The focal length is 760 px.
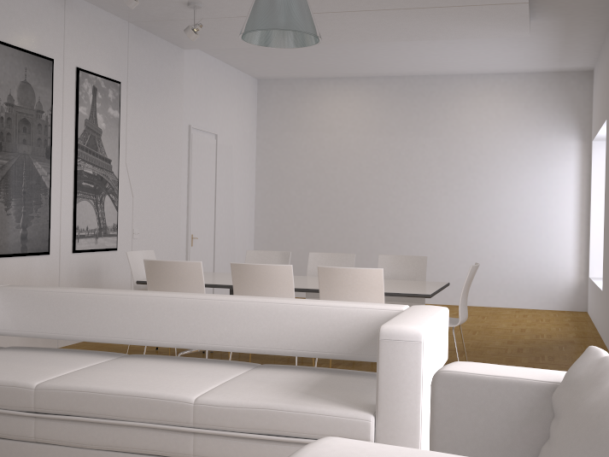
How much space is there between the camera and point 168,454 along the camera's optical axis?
3.15 meters

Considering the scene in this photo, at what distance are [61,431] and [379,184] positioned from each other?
886 centimetres

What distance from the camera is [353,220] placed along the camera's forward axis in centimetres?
1187

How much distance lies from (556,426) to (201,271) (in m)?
4.01

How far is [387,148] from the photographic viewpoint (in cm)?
1170

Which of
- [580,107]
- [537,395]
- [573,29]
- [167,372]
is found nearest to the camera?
[537,395]

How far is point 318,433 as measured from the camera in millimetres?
2951

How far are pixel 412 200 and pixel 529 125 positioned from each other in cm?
208

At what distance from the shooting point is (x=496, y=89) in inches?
441

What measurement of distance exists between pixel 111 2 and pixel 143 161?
71.9 inches

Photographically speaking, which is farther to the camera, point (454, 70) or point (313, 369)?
point (454, 70)

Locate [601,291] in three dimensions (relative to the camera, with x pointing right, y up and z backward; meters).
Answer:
(3.38, -0.72, -8.46)

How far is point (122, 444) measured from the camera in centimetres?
321

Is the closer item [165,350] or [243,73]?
[165,350]

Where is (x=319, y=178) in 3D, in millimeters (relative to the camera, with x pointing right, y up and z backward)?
(233, 787, -12027)

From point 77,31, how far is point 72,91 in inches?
23.3

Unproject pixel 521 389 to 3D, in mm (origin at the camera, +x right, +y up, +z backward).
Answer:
(588, -437, -2028)

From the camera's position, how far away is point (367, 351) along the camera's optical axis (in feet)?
11.6

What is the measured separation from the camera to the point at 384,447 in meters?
1.39

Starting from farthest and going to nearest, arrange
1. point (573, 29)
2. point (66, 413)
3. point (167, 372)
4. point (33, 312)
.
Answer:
1. point (573, 29)
2. point (33, 312)
3. point (167, 372)
4. point (66, 413)

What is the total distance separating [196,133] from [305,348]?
701cm

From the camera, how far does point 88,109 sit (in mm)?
7518

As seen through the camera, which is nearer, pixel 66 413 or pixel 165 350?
pixel 66 413
